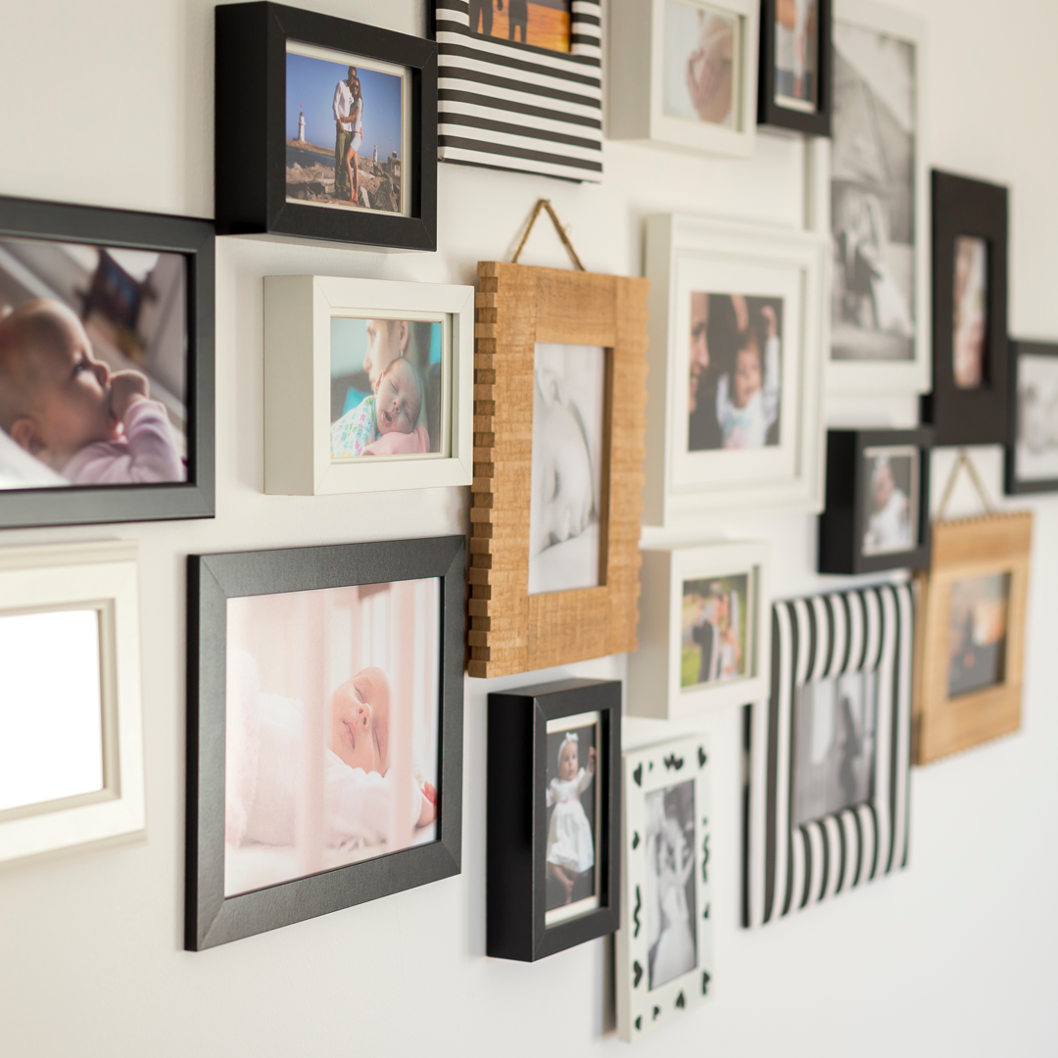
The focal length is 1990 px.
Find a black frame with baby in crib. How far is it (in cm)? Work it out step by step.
Location: (210, 733)
Endpoints: (266, 930), (349, 546)
Apparent span = sqrt((349 - 266)^2 + (930 - 546)^2) = 393 px
Real span ≈ 23.8 cm
Depth = focal length * real span / apparent span = 1990 * 23.8 / 393 = 120.5 cm
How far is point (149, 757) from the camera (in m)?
1.148
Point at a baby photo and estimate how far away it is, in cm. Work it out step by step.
Location: (329, 728)
Endpoints: (288, 881), (364, 585)
Apparent span = sqrt((364 - 288)^2 + (881 - 585)^2) = 306 px
Real span ≈ 19.0 cm
Depth = focal length * real span / apparent span = 1990 * 19.0 / 306 = 123.6 cm
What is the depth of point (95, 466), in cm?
110.3
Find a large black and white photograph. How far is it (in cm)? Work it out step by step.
Location: (872, 196)
Endpoints: (872, 30), (875, 358)
Apparent span = sqrt((875 - 872)^2 + (358 - 30)^2) = 328 px
Real span ≈ 28.6 cm
Depth = focal length * real span / apparent span = 1990 * 28.6 / 328 = 173.5 cm
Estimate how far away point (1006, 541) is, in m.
1.973
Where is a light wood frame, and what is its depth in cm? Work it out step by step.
Location: (509, 467)
Endpoints: (541, 668), (559, 271)
Apparent span = sqrt((559 - 541)^2 + (668 - 271)^2) = 397 px
Real span ≈ 27.0 cm
Depth = focal length * real span / apparent span = 1990 * 27.0 / 397 = 135.3 cm
